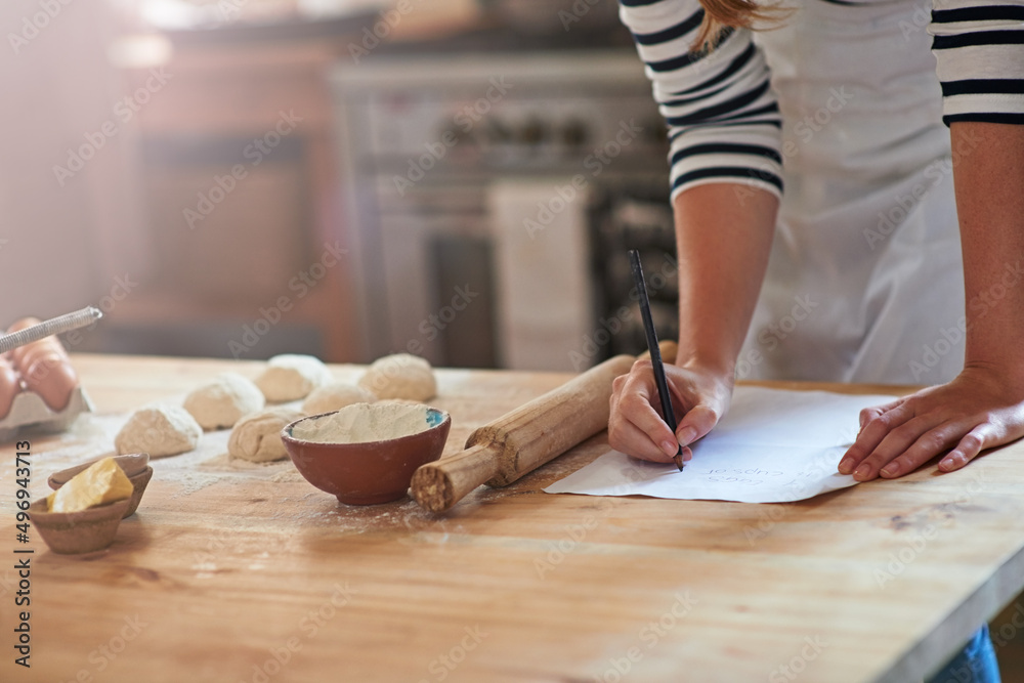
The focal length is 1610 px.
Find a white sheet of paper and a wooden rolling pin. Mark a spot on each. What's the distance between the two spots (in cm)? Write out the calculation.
White sheet of paper: at (743, 454), depth ~ 126.2 cm
Wooden rolling pin: at (524, 436), depth ~ 123.4 cm
Difference in the image plane ~ 17.3 cm
Depth difference = 126.2 - 123.4 = 2.8 cm
Distance = sqrt(difference in the image plane**2 + depth difference**2) = sqrt(17.3**2 + 2.8**2) = 17.5 cm
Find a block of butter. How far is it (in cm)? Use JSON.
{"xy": [91, 488], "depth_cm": 114.8}
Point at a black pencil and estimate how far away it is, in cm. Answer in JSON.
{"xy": [654, 351], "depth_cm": 123.9}
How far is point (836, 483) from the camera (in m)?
1.17
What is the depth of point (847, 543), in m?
1.08
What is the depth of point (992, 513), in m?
1.10
